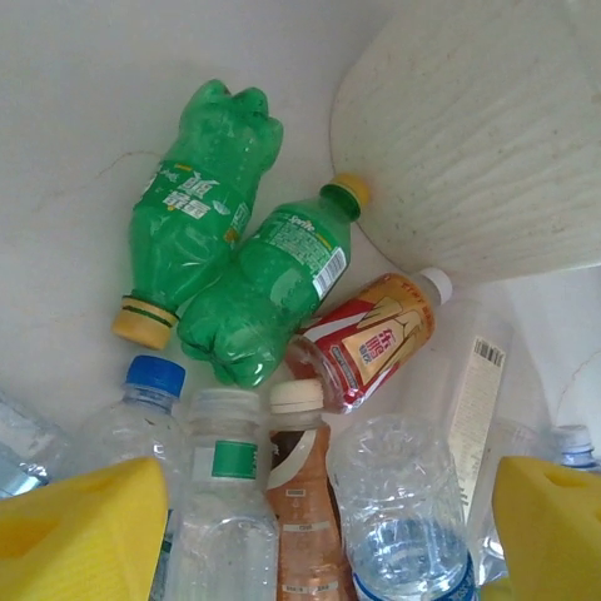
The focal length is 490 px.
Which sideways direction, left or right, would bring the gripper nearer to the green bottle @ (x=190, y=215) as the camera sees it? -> Left
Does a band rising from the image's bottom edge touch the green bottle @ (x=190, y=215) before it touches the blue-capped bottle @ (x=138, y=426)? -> No
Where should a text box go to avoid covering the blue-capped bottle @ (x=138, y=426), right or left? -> Right
